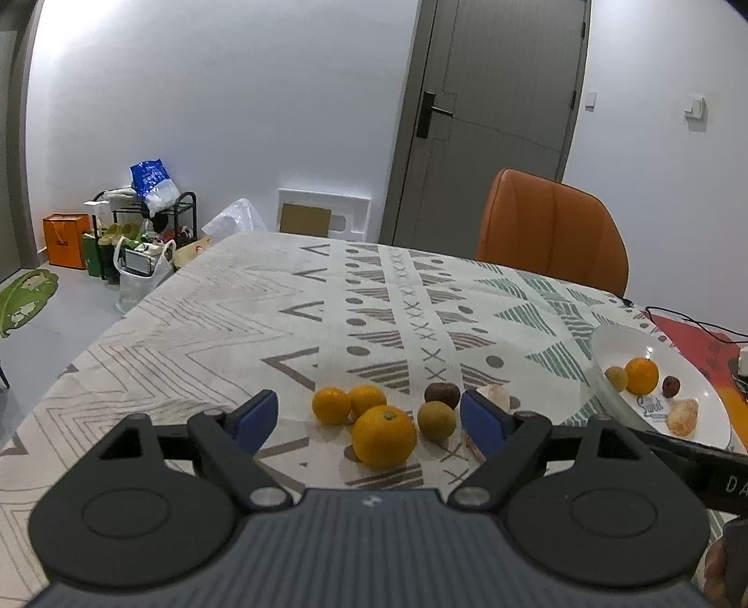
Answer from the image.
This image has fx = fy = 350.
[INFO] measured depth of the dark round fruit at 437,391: 9.4 inches
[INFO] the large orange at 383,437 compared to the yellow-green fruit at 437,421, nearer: The large orange
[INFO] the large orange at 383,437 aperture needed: 1.5 inches
